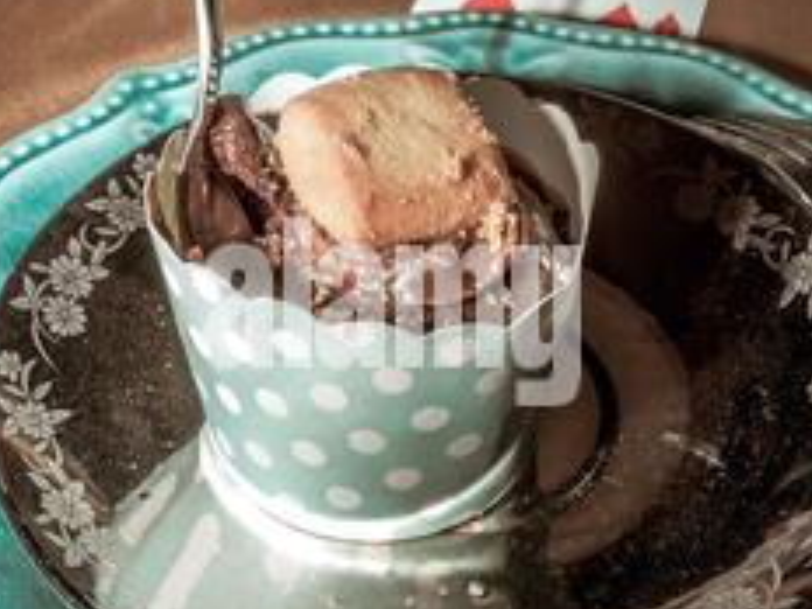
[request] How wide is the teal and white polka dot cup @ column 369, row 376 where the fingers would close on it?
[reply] 7.2 centimetres.
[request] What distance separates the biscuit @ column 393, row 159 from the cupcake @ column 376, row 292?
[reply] 2.4 centimetres.
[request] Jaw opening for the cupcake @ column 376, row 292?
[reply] 6.7 centimetres.
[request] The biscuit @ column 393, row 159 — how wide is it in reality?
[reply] 3.9 centimetres.
